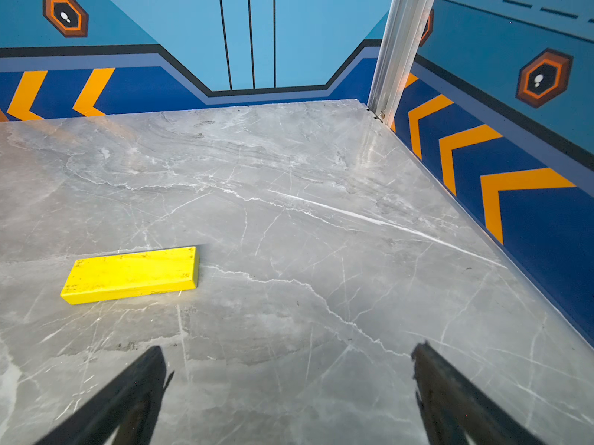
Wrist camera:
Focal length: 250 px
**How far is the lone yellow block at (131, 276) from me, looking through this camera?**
18.5 centimetres.

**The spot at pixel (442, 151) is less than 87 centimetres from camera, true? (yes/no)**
Yes.

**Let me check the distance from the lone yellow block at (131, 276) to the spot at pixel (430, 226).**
27.0 centimetres.

